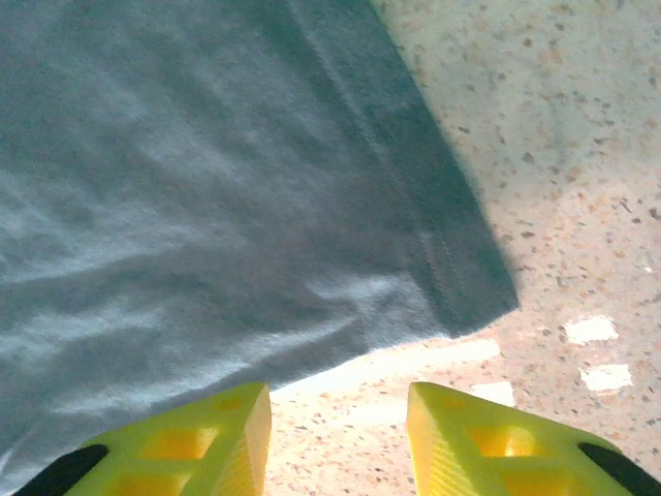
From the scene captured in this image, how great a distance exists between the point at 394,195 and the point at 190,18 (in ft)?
0.30

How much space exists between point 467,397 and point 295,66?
11.1 cm

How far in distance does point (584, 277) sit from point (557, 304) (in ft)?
0.04

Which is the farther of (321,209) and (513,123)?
(321,209)

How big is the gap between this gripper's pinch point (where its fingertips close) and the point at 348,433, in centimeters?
9.1

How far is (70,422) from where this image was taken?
219 mm

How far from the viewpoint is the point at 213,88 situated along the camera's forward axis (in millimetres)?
142

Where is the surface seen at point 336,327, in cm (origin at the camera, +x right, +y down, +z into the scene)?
(0.2, 2.9, 15.9)

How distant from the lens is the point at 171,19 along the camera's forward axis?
0.454ft

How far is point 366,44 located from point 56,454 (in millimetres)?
270

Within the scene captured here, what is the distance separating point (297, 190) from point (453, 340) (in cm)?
7.9

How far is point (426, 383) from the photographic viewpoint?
0.285ft

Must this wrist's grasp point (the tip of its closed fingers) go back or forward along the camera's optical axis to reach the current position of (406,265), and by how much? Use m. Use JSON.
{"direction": "forward", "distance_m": 0.051}

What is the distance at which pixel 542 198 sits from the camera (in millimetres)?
126

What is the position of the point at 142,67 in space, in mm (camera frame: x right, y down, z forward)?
(-69, -67, 146)

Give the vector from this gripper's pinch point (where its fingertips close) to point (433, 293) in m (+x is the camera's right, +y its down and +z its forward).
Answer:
(0.035, -0.020, 0.052)

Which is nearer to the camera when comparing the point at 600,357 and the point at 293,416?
the point at 600,357

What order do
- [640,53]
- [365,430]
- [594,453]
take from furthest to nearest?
[365,430]
[640,53]
[594,453]

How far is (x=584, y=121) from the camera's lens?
0.12 meters

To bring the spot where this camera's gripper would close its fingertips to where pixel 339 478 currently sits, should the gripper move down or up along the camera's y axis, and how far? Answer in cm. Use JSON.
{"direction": "down", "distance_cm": 6.8}

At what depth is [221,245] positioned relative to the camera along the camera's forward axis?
0.527 ft

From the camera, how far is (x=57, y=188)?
173 millimetres

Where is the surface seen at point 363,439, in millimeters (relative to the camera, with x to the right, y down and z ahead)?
(13, 80, 173)

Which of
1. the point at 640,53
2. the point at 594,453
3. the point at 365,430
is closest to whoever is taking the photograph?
the point at 594,453

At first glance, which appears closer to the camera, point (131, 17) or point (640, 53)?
point (640, 53)

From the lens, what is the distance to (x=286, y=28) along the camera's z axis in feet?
0.43

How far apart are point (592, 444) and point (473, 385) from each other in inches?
3.64
